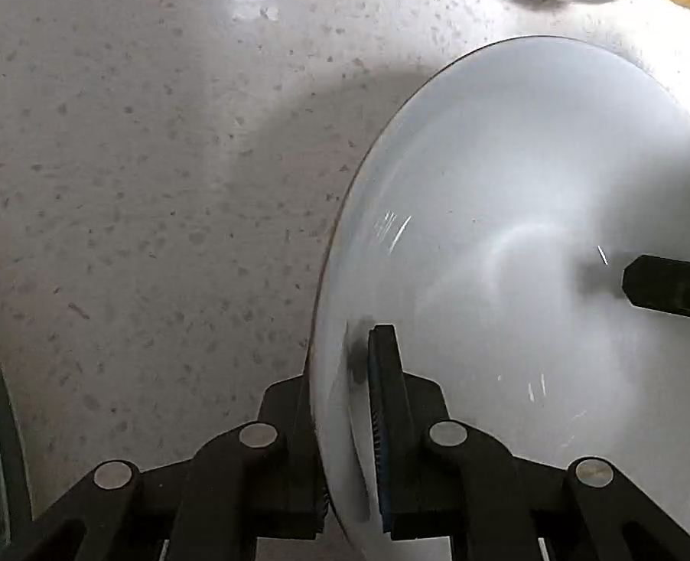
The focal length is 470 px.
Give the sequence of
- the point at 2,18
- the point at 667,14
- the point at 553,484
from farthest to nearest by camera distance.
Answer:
the point at 667,14, the point at 2,18, the point at 553,484

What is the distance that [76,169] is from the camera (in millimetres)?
132

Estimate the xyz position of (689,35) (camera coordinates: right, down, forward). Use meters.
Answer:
(0.231, -0.158, 0.220)

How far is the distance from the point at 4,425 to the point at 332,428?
11.0 cm

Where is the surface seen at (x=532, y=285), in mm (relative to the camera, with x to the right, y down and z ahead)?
(66, 2, 156)

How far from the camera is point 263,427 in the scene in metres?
0.083

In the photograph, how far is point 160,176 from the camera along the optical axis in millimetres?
139

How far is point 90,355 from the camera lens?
13.1 centimetres

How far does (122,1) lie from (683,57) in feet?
1.012

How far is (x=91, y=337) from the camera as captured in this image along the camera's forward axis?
13.1cm

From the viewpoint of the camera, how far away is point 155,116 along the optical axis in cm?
14.0

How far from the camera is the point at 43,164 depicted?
129 mm

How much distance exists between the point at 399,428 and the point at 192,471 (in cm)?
3.8

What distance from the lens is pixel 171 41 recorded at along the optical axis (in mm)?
142

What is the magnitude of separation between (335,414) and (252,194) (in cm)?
8.1

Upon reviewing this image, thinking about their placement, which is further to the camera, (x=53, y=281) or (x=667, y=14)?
(x=667, y=14)

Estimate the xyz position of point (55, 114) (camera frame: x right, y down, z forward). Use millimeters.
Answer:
(-99, -54, 131)

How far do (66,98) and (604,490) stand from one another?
181 mm

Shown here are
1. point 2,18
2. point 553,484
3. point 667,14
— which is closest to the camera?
point 553,484

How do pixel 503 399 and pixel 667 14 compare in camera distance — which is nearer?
pixel 503 399

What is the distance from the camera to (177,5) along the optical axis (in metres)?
0.143

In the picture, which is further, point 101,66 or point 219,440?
point 101,66

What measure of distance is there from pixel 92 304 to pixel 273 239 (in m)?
0.062
